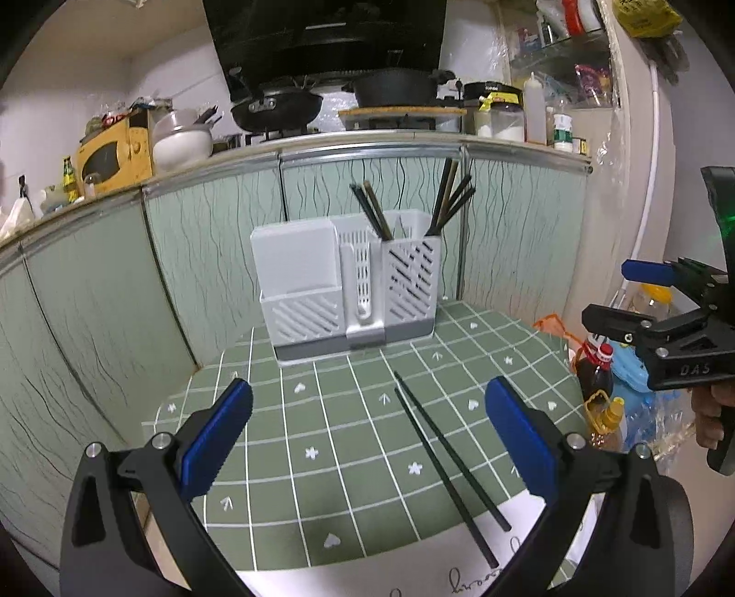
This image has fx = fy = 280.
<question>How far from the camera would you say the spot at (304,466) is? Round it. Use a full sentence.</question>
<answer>Along the camera's viewing axis, the spot at (304,466) is 25 cm out.</answer>
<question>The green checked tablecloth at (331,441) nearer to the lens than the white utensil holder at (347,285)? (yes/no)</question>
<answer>Yes</answer>
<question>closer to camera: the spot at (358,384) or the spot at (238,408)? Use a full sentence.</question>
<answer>For the spot at (358,384) versus the spot at (238,408), closer to the camera is the spot at (238,408).</answer>
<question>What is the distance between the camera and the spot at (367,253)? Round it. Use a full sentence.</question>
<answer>By my estimate, the spot at (367,253) is 34 cm from the camera.</answer>
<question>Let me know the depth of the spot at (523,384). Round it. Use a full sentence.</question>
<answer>The range from the camera to the spot at (523,384) is 33 cm.</answer>
